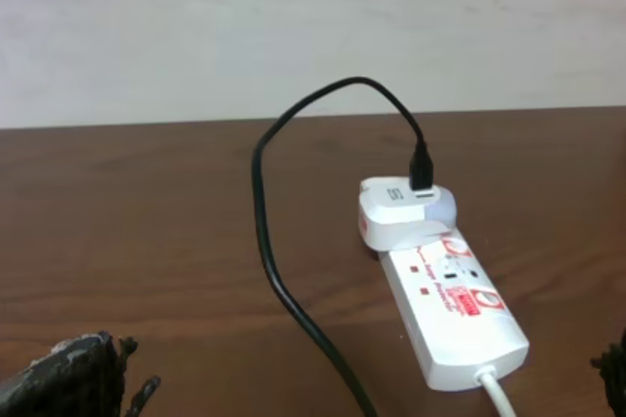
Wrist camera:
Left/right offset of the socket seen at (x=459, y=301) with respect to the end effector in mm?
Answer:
right 64
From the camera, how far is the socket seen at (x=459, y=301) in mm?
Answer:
311
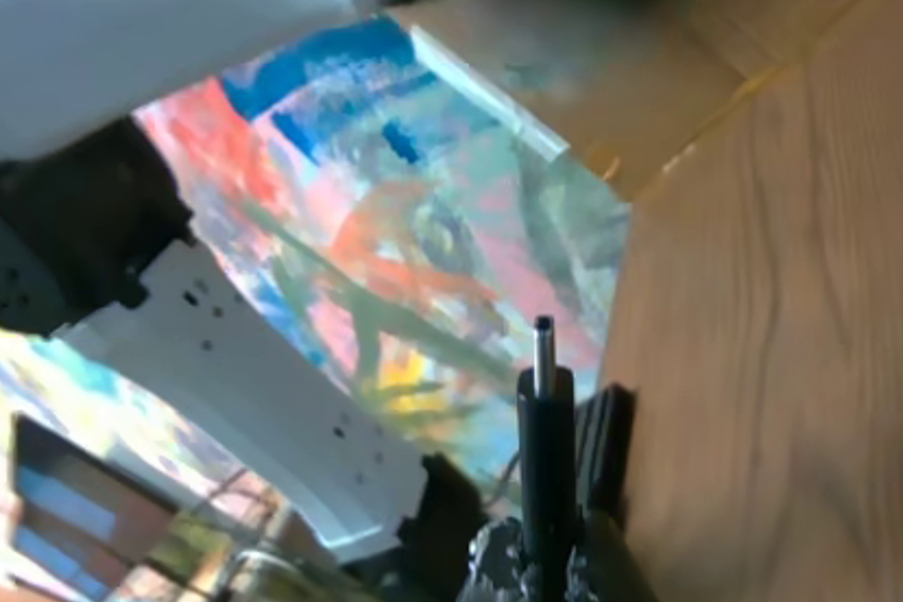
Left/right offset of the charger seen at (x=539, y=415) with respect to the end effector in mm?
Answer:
right 1
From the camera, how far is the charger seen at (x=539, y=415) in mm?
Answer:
88
